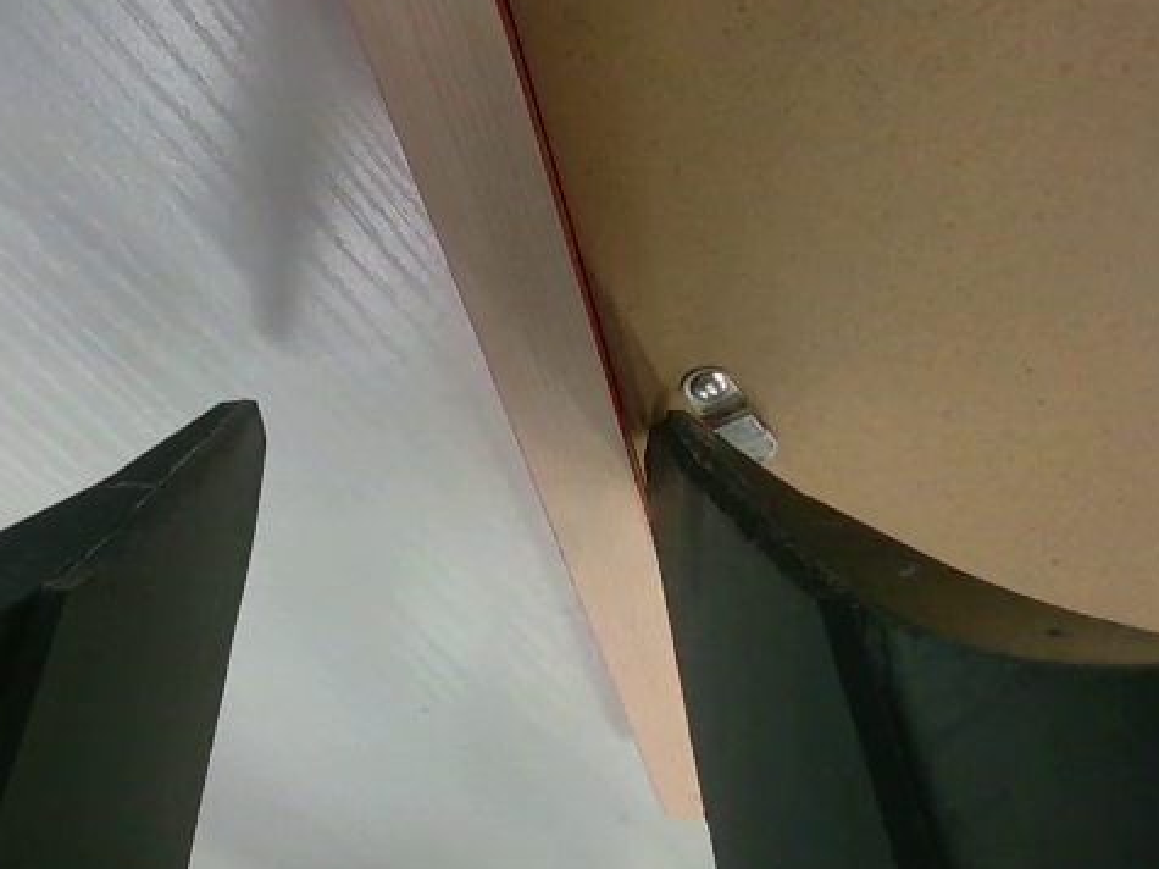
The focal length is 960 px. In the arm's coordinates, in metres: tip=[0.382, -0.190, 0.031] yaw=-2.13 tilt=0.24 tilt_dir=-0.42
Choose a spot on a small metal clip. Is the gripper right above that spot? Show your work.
Small metal clip: pixel (713, 396)
Going straight down, the gripper lands at: (451, 381)
Error right in the image ≈ 0.041 m
Error up in the image ≈ 0.004 m
Image right, in the arm's axes = (cos(yaw), sin(yaw)) = (cos(-2.13), sin(-2.13)) = (-0.531, -0.848)
Image up, in the arm's axes = (-sin(yaw), cos(yaw)) = (0.848, -0.531)
Move = error right * image right + error up * image up = 0.041 * (-0.531, -0.848) + 0.004 * (0.848, -0.531) = (-0.018, -0.037) m
Goal = tip + move = (0.382, -0.190) + (-0.018, -0.037) = (0.364, -0.227) m
Length of the move = sqrt((-0.018)^2 + (-0.037)^2) = 0.041 m
Lined up (within 0.02 m)? 0.041 >= 0.02, so no
